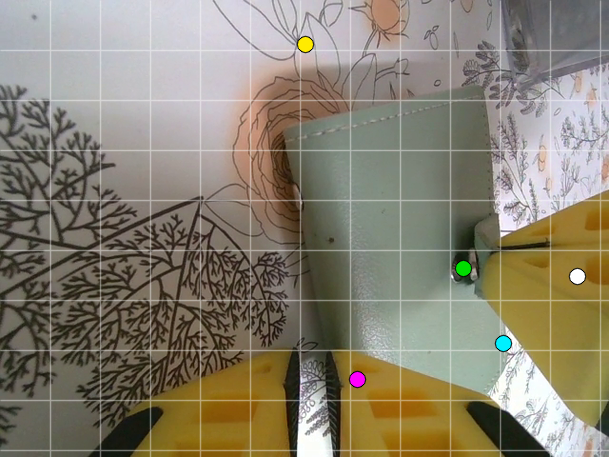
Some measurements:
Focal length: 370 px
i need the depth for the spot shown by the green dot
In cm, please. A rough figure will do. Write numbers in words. Eleven centimetres.
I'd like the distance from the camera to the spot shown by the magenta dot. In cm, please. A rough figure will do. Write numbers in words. Seven centimetres.
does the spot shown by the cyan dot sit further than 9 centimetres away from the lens Yes.
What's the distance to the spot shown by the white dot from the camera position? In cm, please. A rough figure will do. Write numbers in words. Eight centimetres.
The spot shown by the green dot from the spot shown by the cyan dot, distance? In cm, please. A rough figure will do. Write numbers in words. Five centimetres.
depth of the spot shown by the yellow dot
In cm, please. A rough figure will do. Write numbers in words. Nine centimetres.
